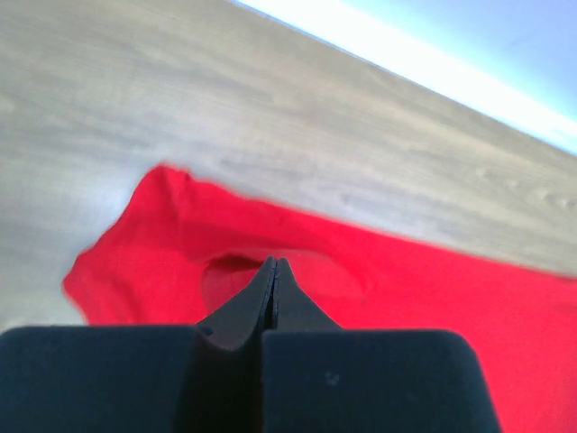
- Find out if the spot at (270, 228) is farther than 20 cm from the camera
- Yes
